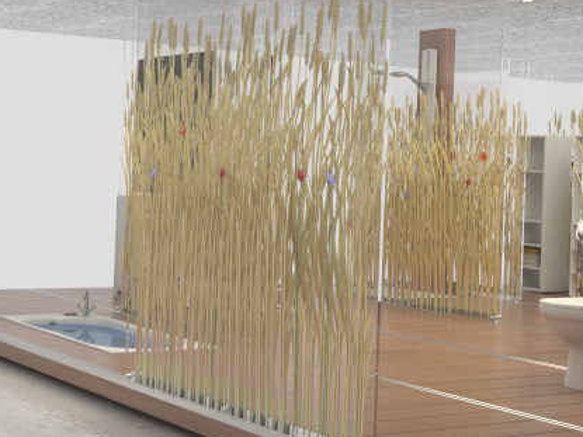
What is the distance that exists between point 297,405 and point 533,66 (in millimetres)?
15043

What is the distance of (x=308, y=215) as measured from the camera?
4746 millimetres

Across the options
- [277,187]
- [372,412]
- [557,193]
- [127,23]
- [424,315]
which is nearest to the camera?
[372,412]

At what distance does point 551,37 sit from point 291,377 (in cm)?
815

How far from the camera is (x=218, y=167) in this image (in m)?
5.29

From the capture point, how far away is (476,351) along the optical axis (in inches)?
299

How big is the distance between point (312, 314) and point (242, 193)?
679mm

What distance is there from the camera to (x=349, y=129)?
4543 millimetres

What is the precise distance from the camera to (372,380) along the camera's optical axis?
4532mm

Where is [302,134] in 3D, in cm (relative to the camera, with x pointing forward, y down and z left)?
(478, -32, -4)

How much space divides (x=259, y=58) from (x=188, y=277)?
1.06 m

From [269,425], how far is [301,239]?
76cm

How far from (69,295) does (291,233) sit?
17.4 ft

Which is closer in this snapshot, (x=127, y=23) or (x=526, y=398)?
(x=526, y=398)

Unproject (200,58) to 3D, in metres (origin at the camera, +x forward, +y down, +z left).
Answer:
(5.42, -0.70, 0.40)

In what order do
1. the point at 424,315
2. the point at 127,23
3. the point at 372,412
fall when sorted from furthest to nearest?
the point at 424,315, the point at 127,23, the point at 372,412

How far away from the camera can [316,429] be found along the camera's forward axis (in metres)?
4.69

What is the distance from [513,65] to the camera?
10872 mm

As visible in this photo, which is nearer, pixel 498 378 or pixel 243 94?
pixel 243 94

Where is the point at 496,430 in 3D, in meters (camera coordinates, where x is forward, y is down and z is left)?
(5.22, 0.87, -0.83)

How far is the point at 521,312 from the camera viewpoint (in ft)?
32.9

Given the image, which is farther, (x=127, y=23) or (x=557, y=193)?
(x=557, y=193)

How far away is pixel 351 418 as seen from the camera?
14.8 feet
